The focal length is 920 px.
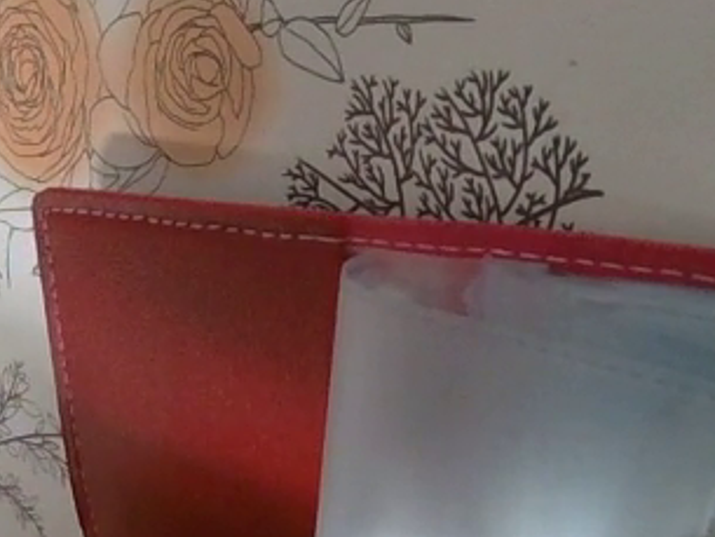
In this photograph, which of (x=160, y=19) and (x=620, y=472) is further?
(x=160, y=19)

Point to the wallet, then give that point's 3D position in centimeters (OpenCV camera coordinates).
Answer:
(181,456), at (-2.7, 2.9, 13.7)

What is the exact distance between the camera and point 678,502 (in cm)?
8.9

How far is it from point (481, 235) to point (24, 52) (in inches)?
3.78

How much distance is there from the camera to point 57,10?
0.489ft

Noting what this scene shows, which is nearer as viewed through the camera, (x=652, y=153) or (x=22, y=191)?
(x=652, y=153)

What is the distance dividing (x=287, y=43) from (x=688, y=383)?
6.5 centimetres

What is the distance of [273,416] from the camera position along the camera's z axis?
0.404 feet

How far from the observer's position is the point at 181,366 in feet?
0.435

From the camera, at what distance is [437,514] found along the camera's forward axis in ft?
0.338

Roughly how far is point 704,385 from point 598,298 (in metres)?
0.012

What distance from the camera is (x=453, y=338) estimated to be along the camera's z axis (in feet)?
0.329

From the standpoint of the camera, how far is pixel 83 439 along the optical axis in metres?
0.154

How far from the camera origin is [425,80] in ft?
0.357

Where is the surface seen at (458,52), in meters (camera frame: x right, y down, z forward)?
(0.011, -0.024, 0.106)

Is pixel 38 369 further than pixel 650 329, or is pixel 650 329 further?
pixel 38 369

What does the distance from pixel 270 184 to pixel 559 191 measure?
41 mm

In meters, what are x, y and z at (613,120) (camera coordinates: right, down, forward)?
(0.025, -0.015, 0.097)
